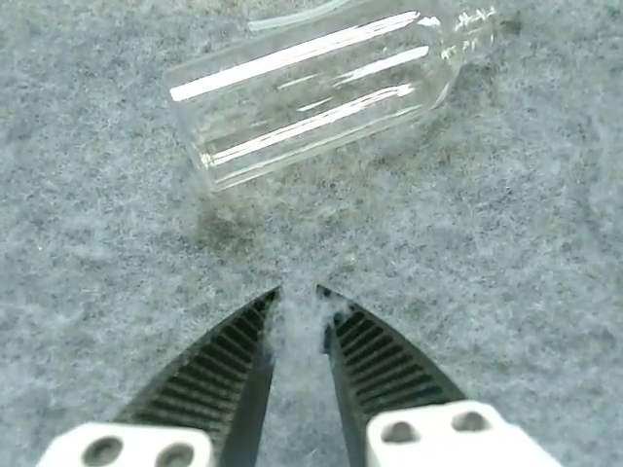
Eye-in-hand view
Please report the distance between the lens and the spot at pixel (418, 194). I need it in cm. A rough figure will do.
Approx. 16 cm.
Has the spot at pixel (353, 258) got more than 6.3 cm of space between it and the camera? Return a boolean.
True
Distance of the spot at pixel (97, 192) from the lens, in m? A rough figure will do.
Approx. 0.17 m.
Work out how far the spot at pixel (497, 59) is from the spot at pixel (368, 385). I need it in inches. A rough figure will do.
Approx. 6 in.
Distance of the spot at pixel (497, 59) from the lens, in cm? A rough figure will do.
Approx. 17 cm.
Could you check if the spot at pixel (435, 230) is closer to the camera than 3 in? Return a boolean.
False
